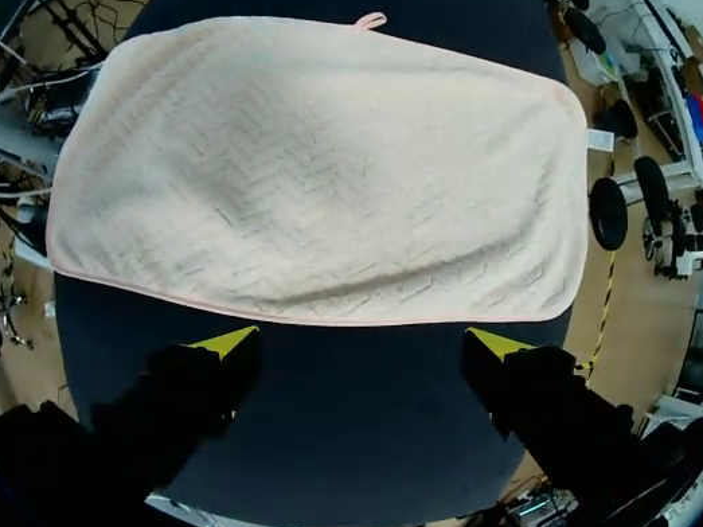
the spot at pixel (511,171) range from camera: 26.7 centimeters
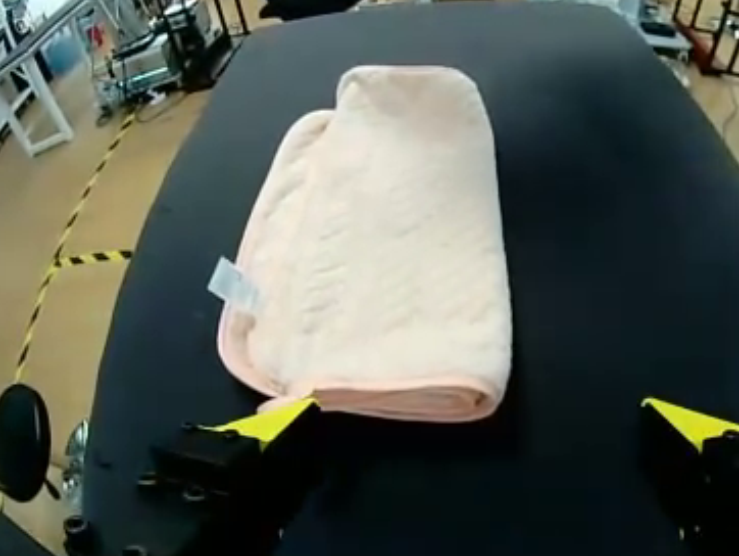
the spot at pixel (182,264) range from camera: 39.5 centimeters
